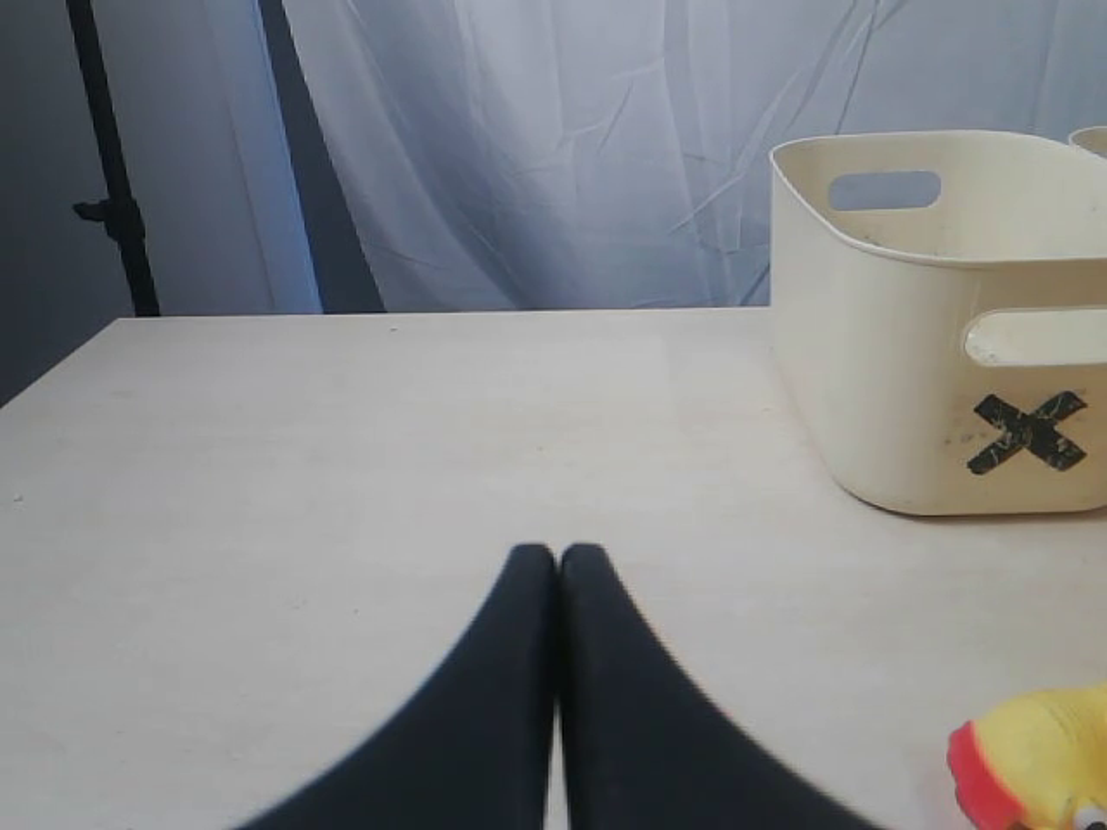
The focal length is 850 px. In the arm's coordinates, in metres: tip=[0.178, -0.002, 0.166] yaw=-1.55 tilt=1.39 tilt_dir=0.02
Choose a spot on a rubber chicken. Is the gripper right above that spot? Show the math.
Rubber chicken: pixel (1028, 761)
Going straight down, the gripper lands: below the image
Offset right in the image ≈ 0.149 m
Offset up in the image ≈ 0.089 m
Image right, in the arm's axes = (cos(yaw), sin(yaw)) = (cos(-1.55), sin(-1.55)) = (0.021, -1.000)
Image up, in the arm's axes = (-sin(yaw), cos(yaw)) = (1.000, 0.021)
Move = offset right · image right + offset up · image up = 0.149 · (0.021, -1.000) + 0.089 · (1.000, 0.021) = (0.092, -0.147) m
Goal = tip + move = (0.178, -0.002) + (0.092, -0.147) = (0.270, -0.149) m
Distance to move = √(0.092² + (-0.147)²) = 0.173 m
Lined up (within 0.02 m)? 0.173 ≥ 0.02, so no
